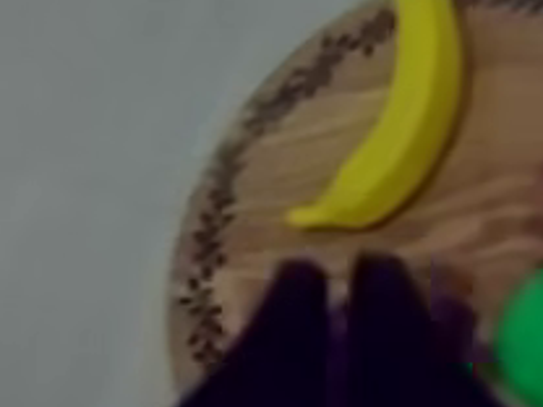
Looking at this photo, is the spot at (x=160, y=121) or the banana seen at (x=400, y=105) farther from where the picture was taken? spot at (x=160, y=121)
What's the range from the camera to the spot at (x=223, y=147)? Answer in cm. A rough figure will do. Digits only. 57
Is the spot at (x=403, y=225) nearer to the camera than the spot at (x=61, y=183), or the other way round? spot at (x=403, y=225)
